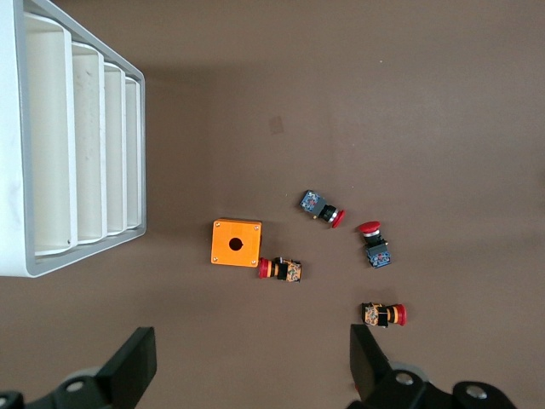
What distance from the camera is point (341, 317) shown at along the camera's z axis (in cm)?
61.6

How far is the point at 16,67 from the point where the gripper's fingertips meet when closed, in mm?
326

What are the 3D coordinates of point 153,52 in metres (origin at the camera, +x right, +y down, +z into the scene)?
(-0.214, -0.274, 0.577)

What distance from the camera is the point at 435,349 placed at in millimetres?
622

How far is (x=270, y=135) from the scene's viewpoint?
0.59 meters

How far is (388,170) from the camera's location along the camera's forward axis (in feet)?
1.95

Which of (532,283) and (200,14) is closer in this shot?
(200,14)

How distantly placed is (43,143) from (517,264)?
0.77 metres

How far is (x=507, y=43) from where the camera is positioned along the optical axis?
57.3cm

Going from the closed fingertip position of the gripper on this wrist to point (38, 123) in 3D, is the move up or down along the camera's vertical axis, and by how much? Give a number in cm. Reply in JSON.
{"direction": "up", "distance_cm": 15.4}

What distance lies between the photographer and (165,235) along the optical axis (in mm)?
604

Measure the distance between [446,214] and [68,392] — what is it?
0.63 meters

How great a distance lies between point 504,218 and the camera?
0.60 metres

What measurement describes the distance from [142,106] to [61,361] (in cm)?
50.6

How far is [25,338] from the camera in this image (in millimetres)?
621

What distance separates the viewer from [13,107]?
0.30 meters

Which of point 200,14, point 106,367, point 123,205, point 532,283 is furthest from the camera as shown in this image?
point 532,283

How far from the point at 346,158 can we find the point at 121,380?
1.740 feet

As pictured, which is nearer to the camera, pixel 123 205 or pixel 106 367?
pixel 106 367

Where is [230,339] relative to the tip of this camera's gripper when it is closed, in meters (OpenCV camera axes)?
(-0.074, 0.185, 0.456)

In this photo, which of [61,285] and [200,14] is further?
[61,285]

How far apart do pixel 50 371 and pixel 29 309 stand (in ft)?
0.42

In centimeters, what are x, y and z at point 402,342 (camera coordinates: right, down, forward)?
(24.1, 25.3, 62.0)

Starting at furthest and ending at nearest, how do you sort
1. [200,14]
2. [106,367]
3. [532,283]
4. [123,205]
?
[532,283] > [200,14] > [123,205] > [106,367]

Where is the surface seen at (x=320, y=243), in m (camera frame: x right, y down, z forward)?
(0.083, 0.064, 0.605)

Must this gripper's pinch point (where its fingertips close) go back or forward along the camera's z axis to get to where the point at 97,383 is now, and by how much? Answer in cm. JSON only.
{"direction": "back", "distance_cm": 5.7}

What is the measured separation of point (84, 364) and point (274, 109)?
59.8cm
